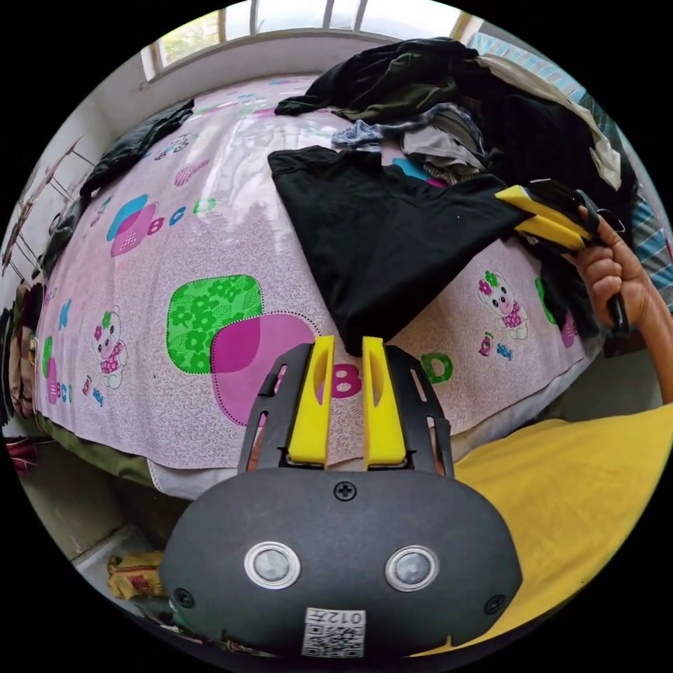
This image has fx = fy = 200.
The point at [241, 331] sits 26 centimetres from the camera.
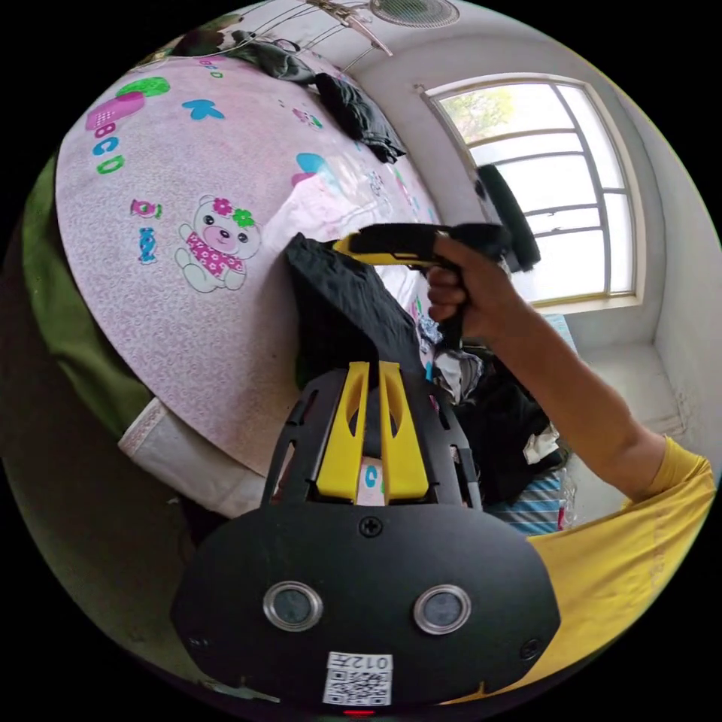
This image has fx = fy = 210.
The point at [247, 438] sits 25 centimetres from the camera.
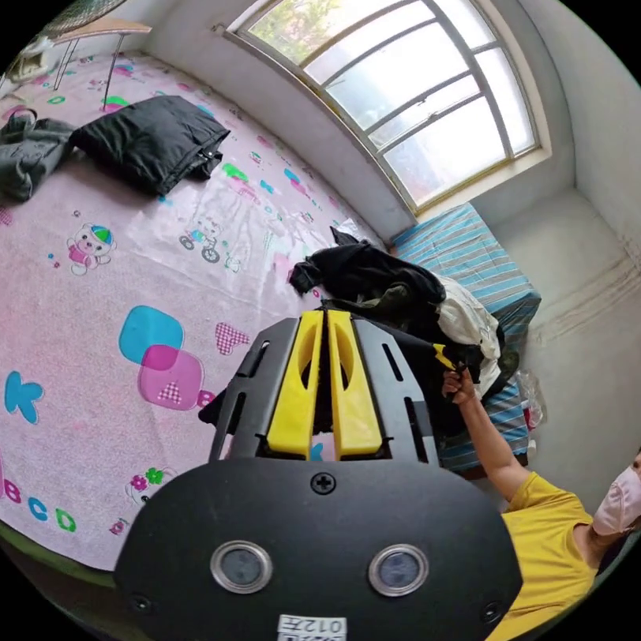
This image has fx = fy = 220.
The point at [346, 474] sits 5 centimetres from the camera.
